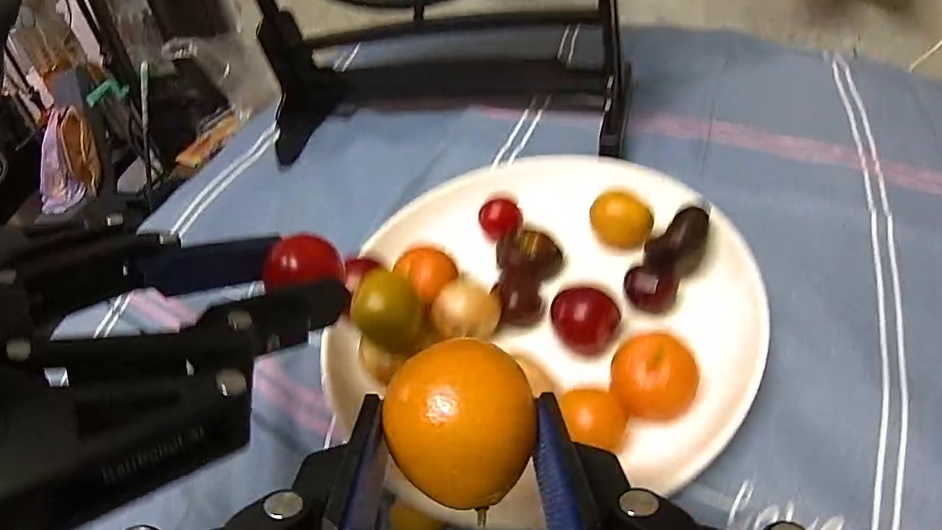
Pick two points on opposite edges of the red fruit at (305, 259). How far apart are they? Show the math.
Real size ≈ 2.8 cm
Edges: (263, 264), (340, 255)
Size in pixels = √((340 - 263)² + (264 - 255)²) = 78 px
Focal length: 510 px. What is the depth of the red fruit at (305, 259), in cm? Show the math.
Depth = focal length × real size / size in pixels = 510 × 2.8 / 78 = 18.3 cm
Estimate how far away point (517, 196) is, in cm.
35.8
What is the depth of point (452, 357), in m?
0.113
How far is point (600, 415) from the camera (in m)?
0.216
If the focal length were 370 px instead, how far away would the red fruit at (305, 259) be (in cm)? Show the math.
Depth = focal length × real size / size in pixels = 370 × 2.8 / 78 = 13.3 cm
